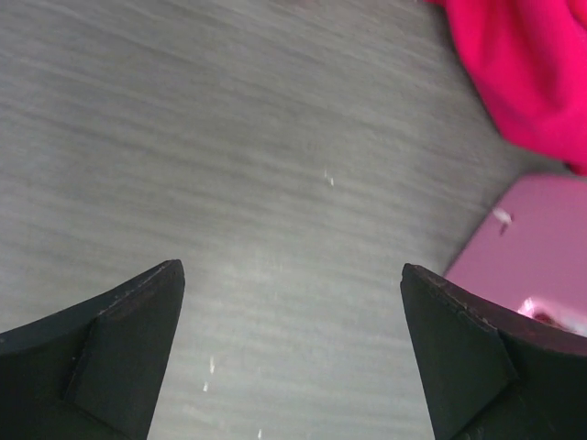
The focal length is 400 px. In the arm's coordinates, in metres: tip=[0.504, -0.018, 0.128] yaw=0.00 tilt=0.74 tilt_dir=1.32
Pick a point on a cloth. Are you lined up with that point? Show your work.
Cloth: at (574, 63)
Going straight down, the gripper lands at: (257, 224)
Error right in the image ≈ 0.161 m
Error up in the image ≈ 0.090 m
Image right, in the arm's axes = (cos(yaw), sin(yaw)) = (cos(0.00), sin(0.00)) = (1.000, 0.000)
Image up, in the arm's axes = (-sin(yaw), cos(yaw)) = (0.000, 1.000)
Move = error right × image right + error up × image up = 0.161 × (1.000, 0.000) + 0.090 × (0.000, 1.000) = (0.161, 0.090) m
New position = tip + move = (0.504, -0.018) + (0.161, 0.090) = (0.665, 0.072) m
Length of the move = √(0.161² + 0.090²) = 0.184 m
Lined up (within 0.02 m)? 0.184 ≥ 0.02, so no
